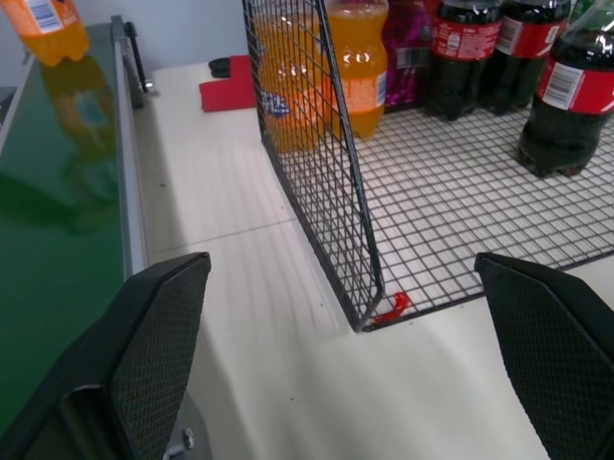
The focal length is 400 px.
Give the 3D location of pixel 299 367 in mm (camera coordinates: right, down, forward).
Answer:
(-4, 80, 231)

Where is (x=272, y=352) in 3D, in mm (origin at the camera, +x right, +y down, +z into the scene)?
(-21, 74, 239)

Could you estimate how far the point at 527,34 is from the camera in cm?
38.1

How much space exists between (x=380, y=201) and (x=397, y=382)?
16.3 cm

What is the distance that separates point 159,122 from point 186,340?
0.440 m

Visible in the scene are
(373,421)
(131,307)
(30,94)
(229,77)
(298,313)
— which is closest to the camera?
(131,307)

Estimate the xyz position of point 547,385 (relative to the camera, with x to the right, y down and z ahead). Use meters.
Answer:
(0.045, 0.029, 0.073)

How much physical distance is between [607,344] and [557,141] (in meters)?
0.331

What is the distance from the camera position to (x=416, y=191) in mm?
348

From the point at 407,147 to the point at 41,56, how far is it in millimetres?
410

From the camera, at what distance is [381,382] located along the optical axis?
8.74 inches

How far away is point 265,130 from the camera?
41.5cm

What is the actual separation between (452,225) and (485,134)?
0.158 meters

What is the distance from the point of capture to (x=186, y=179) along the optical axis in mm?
385

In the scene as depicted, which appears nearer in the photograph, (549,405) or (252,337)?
(549,405)

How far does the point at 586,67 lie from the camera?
29.4 cm

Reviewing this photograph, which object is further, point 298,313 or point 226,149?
point 226,149

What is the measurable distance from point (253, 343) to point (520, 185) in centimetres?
26.7

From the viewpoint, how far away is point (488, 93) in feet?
1.434

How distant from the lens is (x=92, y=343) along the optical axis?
2.42 inches

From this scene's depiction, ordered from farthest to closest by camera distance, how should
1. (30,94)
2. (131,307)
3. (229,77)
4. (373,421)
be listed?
(229,77), (30,94), (373,421), (131,307)

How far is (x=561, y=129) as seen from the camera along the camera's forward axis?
1.069 ft

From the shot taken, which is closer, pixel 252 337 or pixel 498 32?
pixel 252 337
